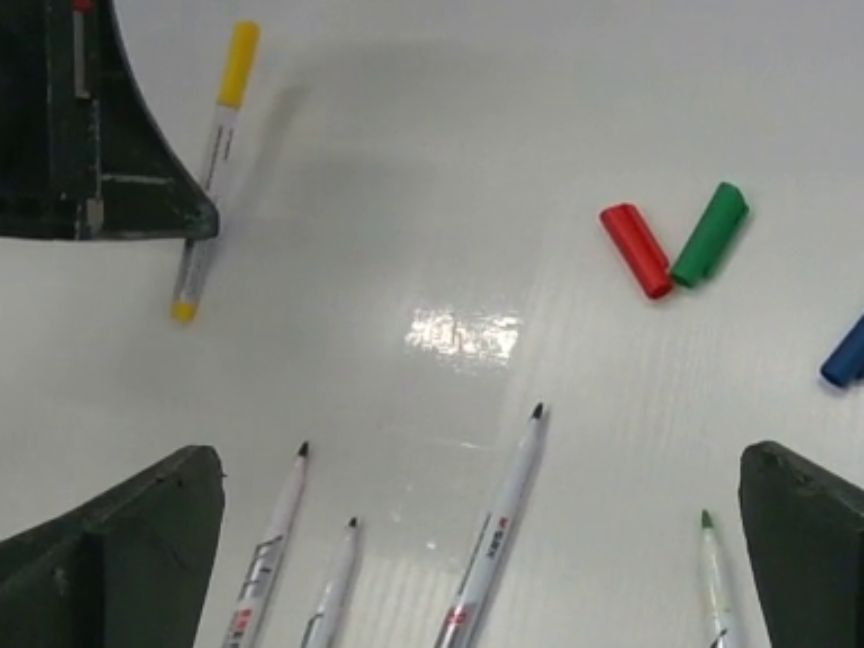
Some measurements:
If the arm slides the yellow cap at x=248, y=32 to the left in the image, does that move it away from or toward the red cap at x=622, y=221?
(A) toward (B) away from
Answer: B
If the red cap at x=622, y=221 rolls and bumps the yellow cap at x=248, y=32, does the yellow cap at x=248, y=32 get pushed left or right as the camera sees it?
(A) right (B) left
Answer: B
